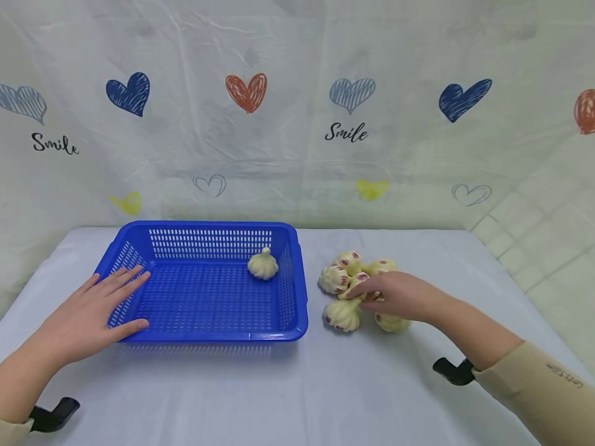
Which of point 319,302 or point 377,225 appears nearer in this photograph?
point 319,302

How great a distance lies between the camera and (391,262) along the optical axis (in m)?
0.607

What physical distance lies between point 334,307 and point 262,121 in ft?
1.380

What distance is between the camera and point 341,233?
73.1cm

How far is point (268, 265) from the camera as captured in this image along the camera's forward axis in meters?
0.573

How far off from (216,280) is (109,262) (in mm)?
202

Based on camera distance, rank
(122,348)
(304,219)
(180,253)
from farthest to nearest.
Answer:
(304,219) > (180,253) > (122,348)

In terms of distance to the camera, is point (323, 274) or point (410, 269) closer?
point (323, 274)

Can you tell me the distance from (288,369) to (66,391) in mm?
339

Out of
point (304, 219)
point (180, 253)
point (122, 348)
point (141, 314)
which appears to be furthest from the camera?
point (304, 219)

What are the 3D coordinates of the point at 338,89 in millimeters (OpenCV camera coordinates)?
(74, -273, 549)

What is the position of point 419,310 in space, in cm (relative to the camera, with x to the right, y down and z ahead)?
(16.5, 13.3, 41.8)

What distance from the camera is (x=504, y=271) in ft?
2.256

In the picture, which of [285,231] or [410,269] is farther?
[410,269]

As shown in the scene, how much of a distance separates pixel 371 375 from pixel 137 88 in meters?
0.684

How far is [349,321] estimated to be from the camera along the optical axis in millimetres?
506

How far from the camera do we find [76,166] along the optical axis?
1.721 feet

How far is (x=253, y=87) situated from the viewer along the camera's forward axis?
53.4cm

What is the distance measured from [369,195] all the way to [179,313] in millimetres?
520

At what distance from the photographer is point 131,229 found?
0.548 metres

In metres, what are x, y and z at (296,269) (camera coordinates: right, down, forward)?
(-0.002, 0.089, 0.507)

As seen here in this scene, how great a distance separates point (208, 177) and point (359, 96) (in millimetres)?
373

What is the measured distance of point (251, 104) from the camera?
0.556 m
